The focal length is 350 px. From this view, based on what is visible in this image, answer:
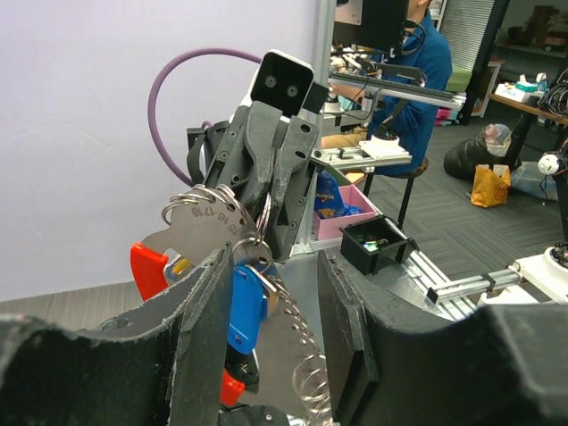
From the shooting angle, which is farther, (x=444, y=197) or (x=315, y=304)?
(x=444, y=197)

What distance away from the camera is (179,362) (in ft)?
0.222

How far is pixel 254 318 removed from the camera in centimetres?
15.5

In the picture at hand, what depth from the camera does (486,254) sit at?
2319 millimetres

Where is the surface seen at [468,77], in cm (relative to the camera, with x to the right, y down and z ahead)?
(223.1, -164.2, 420.2)

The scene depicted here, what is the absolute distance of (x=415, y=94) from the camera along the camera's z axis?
2.785 ft

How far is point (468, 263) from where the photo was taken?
2213 mm

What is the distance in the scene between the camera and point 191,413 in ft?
0.258

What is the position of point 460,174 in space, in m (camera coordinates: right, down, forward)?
(1.640, -0.357, 3.239)

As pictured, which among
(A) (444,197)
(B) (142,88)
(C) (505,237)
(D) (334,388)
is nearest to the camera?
(D) (334,388)

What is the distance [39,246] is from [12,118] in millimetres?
267

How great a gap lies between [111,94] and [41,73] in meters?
0.107

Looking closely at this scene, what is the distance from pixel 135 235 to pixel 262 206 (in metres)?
0.702

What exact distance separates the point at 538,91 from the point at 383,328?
313.3 cm

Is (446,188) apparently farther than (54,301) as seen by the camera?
Yes

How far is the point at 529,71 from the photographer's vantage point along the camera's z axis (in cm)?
421.0

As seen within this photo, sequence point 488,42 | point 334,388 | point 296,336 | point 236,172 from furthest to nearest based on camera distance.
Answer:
1. point 488,42
2. point 236,172
3. point 296,336
4. point 334,388

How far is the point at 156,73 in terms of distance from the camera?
25.18 inches

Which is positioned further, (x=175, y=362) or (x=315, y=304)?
(x=315, y=304)

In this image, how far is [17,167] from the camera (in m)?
0.642

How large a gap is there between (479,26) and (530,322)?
520.3 cm

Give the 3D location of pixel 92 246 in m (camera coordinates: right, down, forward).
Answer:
(-0.420, 0.074, 0.763)

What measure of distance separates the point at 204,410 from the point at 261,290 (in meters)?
0.067
